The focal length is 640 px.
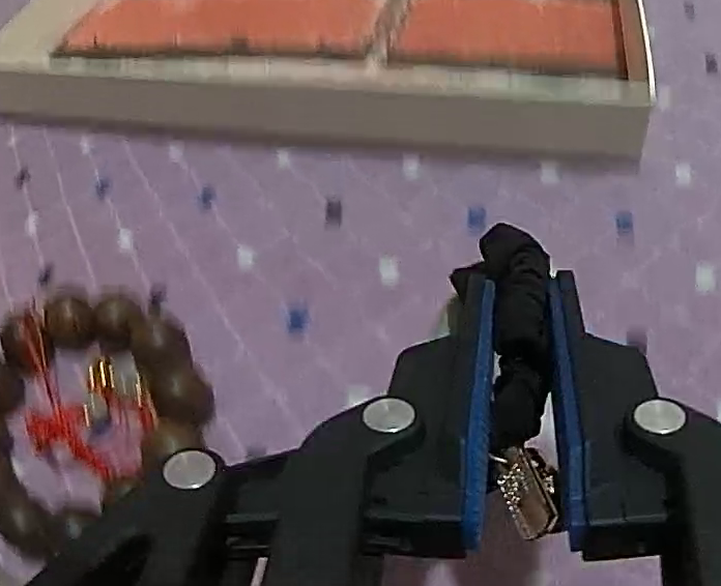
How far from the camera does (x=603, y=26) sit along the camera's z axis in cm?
28.5

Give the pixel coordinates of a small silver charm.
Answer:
[524,491]

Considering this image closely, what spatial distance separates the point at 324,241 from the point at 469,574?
4.92 inches

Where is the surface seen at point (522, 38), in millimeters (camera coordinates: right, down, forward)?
(77, -123, 287)

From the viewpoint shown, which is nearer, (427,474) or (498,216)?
(427,474)

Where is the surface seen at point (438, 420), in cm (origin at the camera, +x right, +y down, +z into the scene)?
(0.9, 1.6, 8.1)

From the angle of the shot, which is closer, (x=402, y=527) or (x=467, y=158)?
(x=402, y=527)

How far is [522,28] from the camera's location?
293 mm

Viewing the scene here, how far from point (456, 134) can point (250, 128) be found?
88mm

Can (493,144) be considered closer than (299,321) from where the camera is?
No

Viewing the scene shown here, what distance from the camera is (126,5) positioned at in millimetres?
363

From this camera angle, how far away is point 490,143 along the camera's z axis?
0.780 feet

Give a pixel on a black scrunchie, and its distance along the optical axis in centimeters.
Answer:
(518, 304), 11.0 centimeters

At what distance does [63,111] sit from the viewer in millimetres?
289

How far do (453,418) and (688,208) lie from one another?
17.4 cm

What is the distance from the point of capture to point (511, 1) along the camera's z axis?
1.012 ft

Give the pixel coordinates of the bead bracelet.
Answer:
[83, 415]

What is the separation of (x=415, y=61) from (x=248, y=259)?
129 mm

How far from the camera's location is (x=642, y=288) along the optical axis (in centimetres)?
19.5

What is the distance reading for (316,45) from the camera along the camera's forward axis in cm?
30.5
